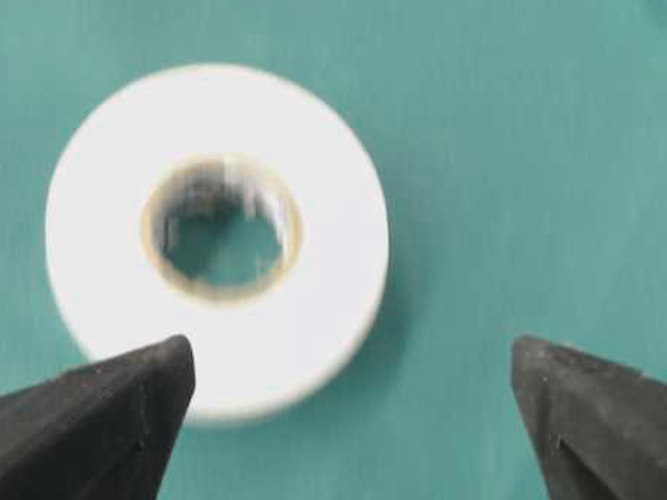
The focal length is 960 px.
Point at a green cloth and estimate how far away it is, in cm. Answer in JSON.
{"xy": [607, 187], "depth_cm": 25.5}
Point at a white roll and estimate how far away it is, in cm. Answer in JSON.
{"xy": [193, 131], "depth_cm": 22.1}
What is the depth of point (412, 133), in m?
0.25
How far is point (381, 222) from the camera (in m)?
0.22
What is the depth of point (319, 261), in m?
0.22
